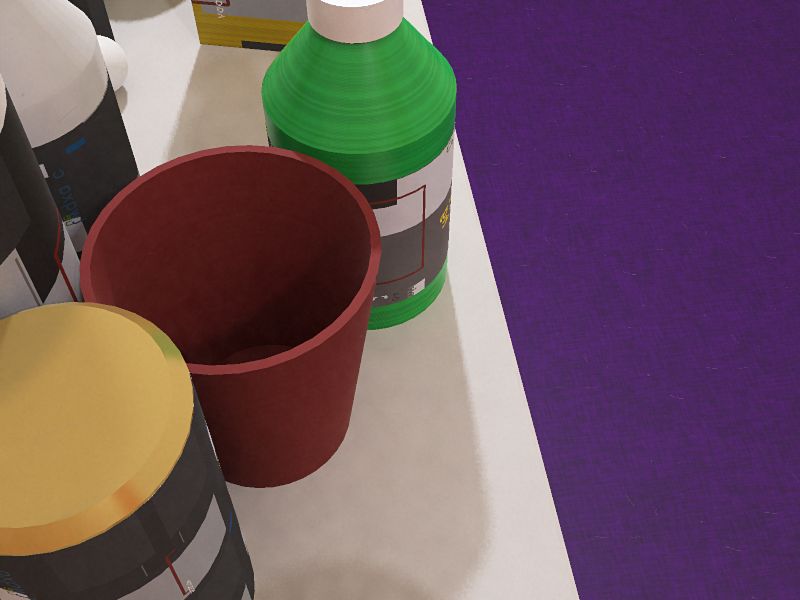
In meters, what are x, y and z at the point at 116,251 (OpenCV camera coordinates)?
(-0.088, -0.015, 0.296)

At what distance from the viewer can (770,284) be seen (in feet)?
4.54

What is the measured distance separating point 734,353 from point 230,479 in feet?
3.62

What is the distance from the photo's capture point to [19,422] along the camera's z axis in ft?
0.70

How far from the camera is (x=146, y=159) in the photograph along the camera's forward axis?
1.435 feet

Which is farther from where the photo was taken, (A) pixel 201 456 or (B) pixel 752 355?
(B) pixel 752 355

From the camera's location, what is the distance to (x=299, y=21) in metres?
0.47

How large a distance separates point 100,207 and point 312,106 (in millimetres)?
93

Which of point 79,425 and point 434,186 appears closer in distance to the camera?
point 79,425

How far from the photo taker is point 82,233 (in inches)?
13.53

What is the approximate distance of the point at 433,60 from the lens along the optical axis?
31.3 cm

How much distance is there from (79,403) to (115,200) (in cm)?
9.6

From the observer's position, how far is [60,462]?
207 millimetres

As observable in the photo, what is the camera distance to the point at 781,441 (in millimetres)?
1227

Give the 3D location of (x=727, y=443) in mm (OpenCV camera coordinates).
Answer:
(420, 184, 1225)

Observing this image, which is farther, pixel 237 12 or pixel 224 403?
pixel 237 12

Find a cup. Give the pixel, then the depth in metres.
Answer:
(249, 295), 0.350 metres

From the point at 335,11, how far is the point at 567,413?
1027mm
